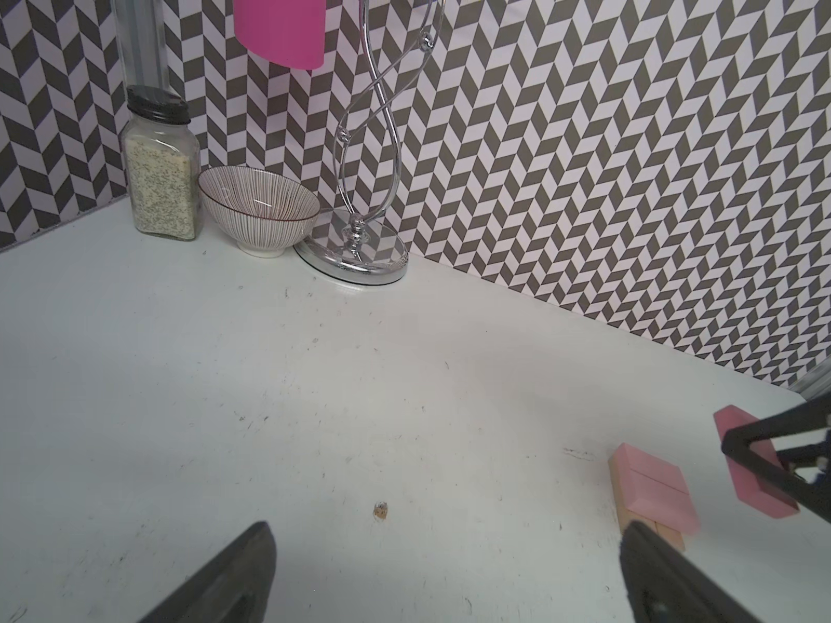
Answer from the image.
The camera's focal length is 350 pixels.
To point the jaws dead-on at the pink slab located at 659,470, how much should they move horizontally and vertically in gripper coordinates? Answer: 20.7 cm to the right / 16.0 cm down
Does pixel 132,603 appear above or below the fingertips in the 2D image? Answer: below
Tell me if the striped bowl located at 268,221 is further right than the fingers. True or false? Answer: false
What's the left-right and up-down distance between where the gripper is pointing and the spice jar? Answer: 24.2 cm to the left / 9.0 cm up
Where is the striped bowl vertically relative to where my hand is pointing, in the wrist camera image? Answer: 3.0 cm up
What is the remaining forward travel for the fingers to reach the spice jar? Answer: 28.6 cm
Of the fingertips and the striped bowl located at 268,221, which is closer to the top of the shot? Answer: the striped bowl located at 268,221
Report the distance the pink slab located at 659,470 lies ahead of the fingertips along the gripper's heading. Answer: 17.5 cm
